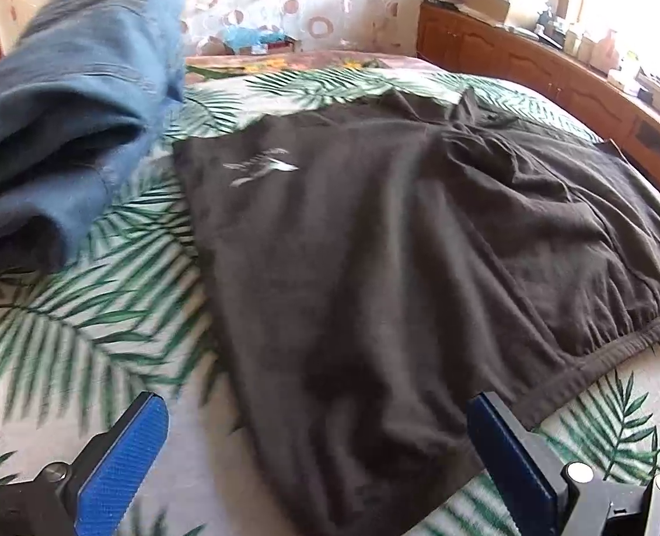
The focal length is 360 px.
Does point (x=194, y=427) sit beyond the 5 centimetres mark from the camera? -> yes
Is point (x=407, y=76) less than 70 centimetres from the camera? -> yes
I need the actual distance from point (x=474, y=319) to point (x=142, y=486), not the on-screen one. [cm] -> Approximately 14.0 centimetres.
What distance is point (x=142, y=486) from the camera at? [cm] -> I'd estimate 9.3 centimetres.
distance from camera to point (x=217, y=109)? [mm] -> That's 279 millimetres.
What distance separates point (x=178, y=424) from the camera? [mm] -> 110 millimetres.
